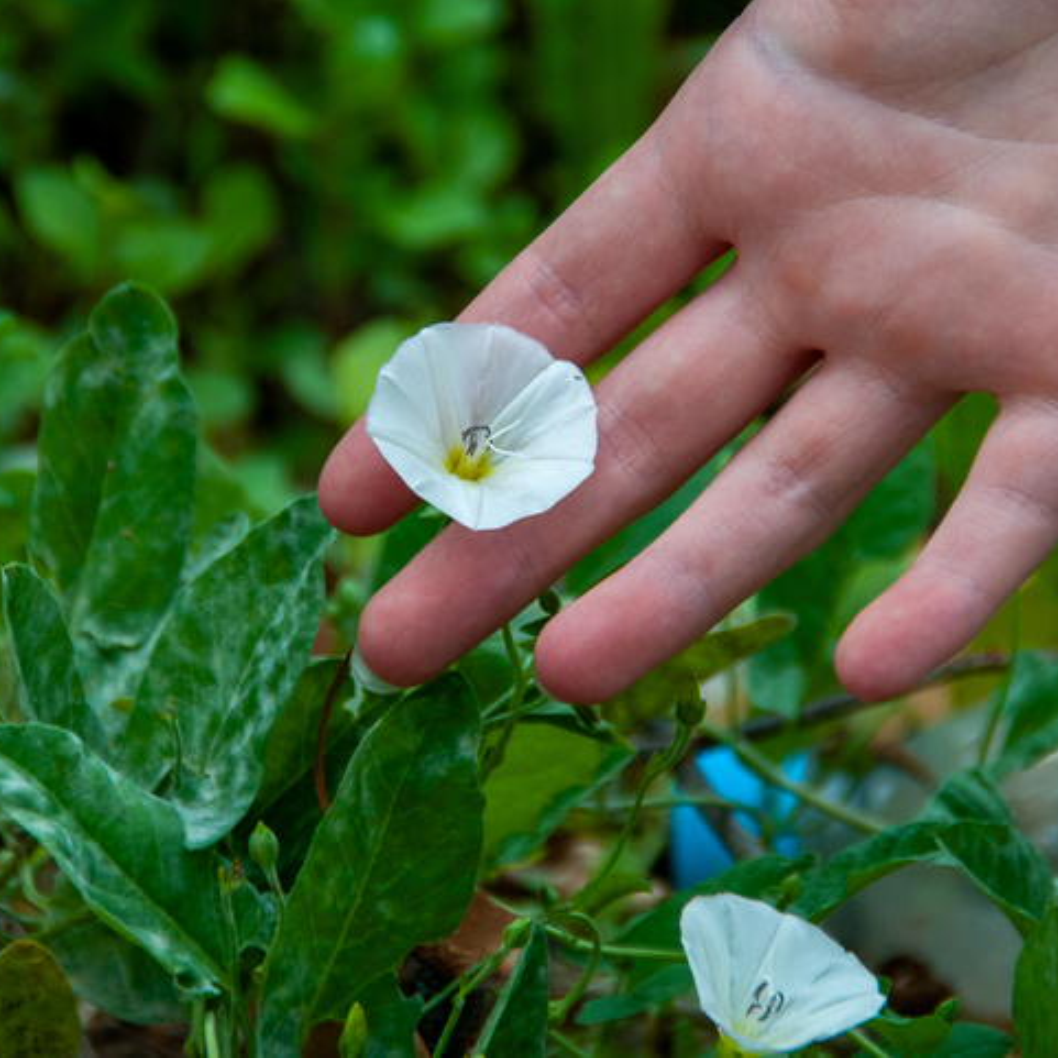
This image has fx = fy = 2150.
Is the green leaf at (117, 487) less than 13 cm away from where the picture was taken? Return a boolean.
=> false
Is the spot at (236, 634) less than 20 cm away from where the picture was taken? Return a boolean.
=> false
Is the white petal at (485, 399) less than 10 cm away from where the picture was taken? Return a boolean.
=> false
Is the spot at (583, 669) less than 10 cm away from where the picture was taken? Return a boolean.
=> false
